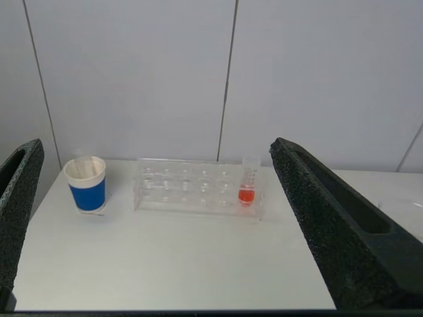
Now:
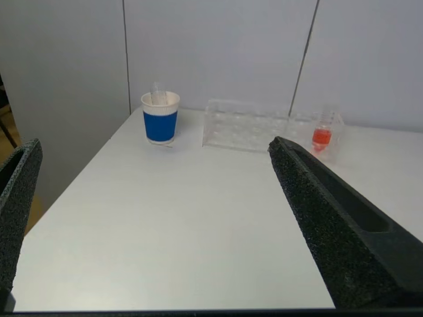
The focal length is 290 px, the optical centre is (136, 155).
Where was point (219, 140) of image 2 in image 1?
[152, 202]
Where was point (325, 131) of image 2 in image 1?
[248, 190]
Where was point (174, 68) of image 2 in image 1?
[100, 122]
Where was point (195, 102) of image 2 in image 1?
[126, 153]
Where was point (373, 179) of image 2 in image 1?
[293, 234]
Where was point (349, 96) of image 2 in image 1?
[267, 142]
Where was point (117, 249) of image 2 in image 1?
out of view
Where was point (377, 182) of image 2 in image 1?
[298, 237]
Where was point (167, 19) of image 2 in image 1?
[87, 76]
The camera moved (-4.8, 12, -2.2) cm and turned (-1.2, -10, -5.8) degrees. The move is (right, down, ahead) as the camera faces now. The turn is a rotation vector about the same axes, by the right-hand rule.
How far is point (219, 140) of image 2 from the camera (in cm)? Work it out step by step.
Same point in image 1: (152, 202)
Lens distortion: small
Without the rotation = (152, 202) rotated by (1.2, 10, 5.8) degrees = (199, 201)
Shift in y = 201 - 140 = 61 px
Pixels from centre = 201 - 155 = 46 px
Depth = (focal length * move down - pixels from centre * move ahead) / shift = (290 * 12 - 46 * (-2.2)) / 61 = (3480 - (-101.2)) / 61 = 3581.2 / 61 = 58.7 cm
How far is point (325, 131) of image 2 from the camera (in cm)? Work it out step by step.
Same point in image 1: (248, 190)
Lens distortion: small
Without the rotation = (248, 190) rotated by (1.2, 10, 5.8) degrees = (306, 201)
Shift in y = 201 - 131 = 70 px
Pixels from centre = 201 - 155 = 46 px
Depth = (focal length * move down - pixels from centre * move ahead) / shift = (290 * 12 - 46 * (-2.2)) / 70 = (3480 - (-101.2)) / 70 = 3581.2 / 70 = 51.2 cm
